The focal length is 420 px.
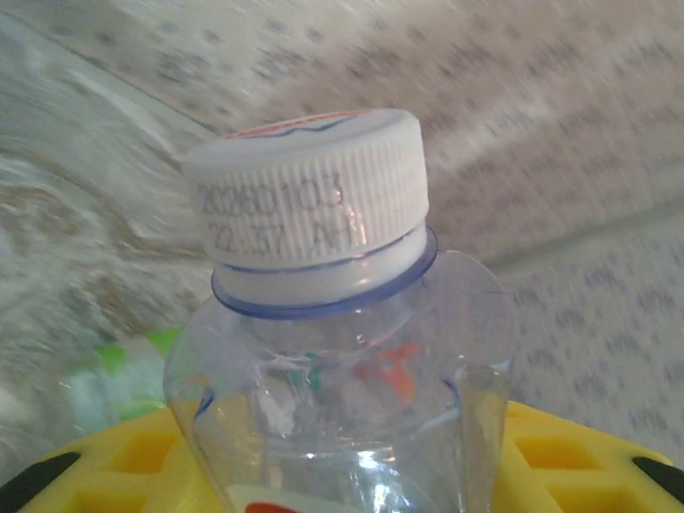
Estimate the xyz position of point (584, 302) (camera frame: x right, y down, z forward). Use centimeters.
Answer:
(41.3, 8.0, 72.6)

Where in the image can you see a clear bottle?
(342, 363)

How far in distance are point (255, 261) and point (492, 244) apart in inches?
29.03

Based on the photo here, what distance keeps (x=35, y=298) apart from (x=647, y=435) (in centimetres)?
77.9

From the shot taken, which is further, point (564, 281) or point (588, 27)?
point (564, 281)

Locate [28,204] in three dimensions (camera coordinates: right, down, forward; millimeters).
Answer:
(-212, -35, 276)

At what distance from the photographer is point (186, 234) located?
36.5 cm

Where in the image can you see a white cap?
(310, 192)

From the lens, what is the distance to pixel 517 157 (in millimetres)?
535

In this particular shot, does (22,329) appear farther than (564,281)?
No

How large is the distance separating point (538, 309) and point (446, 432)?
0.776 m

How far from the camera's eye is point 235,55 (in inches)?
14.47

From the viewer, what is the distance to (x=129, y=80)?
37.0 centimetres

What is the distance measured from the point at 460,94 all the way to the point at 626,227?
45.9 centimetres

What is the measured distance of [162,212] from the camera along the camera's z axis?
0.354m

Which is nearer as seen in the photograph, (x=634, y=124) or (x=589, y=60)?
(x=589, y=60)

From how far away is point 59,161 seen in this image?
0.983 feet

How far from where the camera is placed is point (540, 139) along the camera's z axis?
50.5cm

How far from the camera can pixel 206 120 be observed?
1.423 feet
